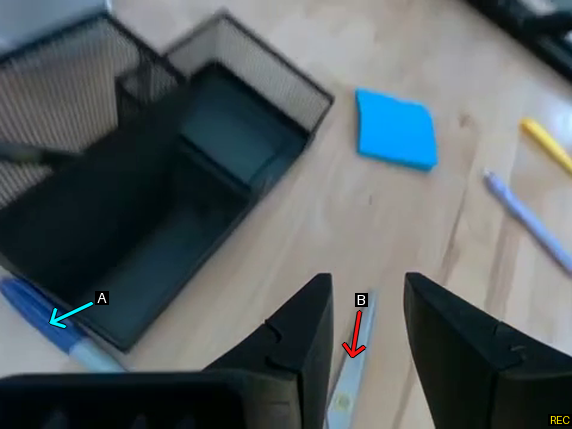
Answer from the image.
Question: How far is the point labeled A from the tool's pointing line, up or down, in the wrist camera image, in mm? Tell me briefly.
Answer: The point labeled A is 62 mm down.

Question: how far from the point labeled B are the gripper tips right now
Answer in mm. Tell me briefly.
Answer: About 161 mm from the point labeled B.

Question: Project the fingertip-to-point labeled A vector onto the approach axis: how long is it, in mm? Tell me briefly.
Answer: I'd say 69 mm.

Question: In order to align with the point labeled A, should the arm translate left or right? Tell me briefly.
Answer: The answer is left.

